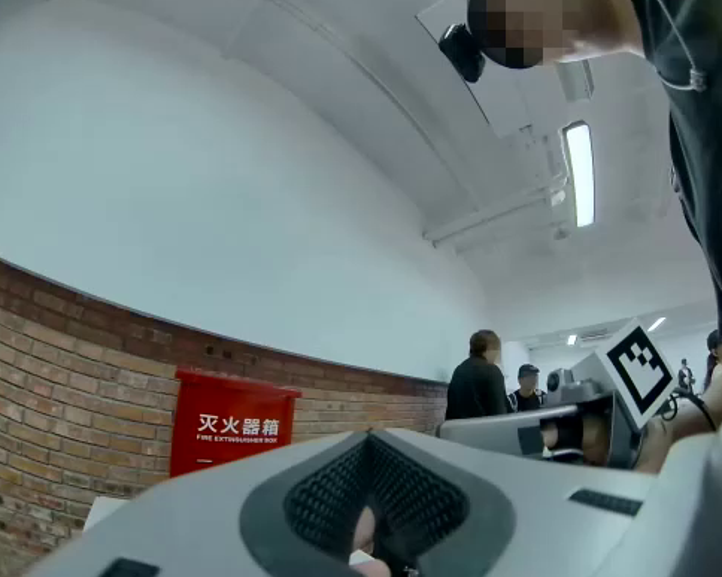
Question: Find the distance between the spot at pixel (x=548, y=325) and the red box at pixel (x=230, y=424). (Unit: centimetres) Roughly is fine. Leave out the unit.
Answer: 369

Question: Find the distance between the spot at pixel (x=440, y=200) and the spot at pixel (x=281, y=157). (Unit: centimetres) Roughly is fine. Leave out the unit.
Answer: 165

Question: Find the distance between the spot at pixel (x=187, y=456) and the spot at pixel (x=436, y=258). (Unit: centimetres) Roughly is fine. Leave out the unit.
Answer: 235

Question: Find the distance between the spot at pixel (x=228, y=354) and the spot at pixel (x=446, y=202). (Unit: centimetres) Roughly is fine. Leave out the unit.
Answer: 231

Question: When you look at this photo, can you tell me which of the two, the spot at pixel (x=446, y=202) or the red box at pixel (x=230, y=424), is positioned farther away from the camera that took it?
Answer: spot at pixel (x=446, y=202)

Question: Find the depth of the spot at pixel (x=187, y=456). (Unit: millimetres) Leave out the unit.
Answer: 371

